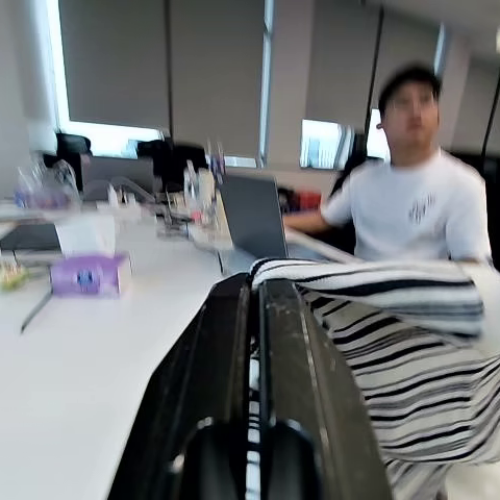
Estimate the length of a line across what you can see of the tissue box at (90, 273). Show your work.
True size ~ 7.9 cm
Edge pixels: (90, 255), (90, 295)
Size in pixels = 295 - 255 = 40 px
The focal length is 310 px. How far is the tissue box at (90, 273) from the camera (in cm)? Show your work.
Depth = focal length * true size / size in pixels = 310 * 7.9 / 40 = 61.2 cm
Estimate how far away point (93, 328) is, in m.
0.514
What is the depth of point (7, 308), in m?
0.553
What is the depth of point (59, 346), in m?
0.462
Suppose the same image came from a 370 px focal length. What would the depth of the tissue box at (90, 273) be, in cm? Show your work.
Depth = focal length * true size / size in pixels = 370 * 7.9 / 40 = 73.1 cm
